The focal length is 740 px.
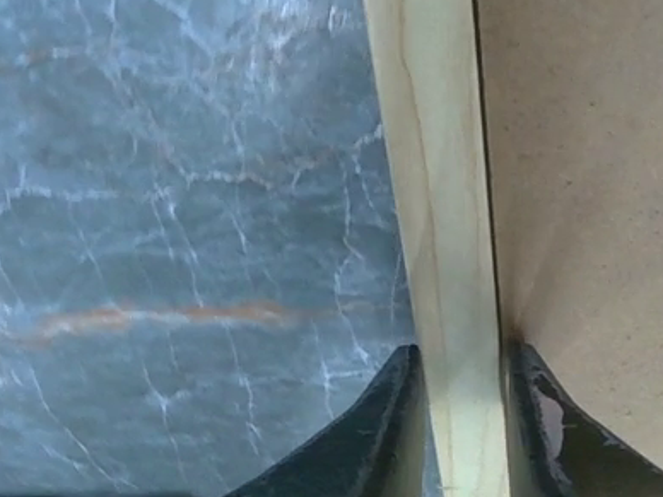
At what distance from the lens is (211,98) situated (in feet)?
0.437

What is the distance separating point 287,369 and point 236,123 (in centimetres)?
5.8

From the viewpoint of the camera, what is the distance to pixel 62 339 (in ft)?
0.563

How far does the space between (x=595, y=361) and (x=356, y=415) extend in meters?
0.074

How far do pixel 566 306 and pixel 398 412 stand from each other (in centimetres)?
6.0

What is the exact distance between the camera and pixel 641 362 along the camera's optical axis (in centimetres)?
15.3

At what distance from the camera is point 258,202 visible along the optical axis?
0.144 meters

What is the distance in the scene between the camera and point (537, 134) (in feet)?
0.425

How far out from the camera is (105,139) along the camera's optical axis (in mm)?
141

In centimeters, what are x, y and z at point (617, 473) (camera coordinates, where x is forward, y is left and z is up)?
(7.8, -3.2, -2.5)

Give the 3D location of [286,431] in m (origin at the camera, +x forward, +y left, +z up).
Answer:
(0.178, 0.010, -0.043)

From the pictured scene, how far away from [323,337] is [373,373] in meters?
0.014

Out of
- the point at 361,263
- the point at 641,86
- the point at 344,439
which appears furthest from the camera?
the point at 361,263

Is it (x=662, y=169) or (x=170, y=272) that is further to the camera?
(x=170, y=272)

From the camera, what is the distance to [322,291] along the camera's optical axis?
0.502 feet

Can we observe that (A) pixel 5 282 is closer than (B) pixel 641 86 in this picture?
No

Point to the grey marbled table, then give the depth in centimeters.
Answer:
(48, 115), 14.0 centimeters

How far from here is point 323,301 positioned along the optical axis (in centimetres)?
15.5
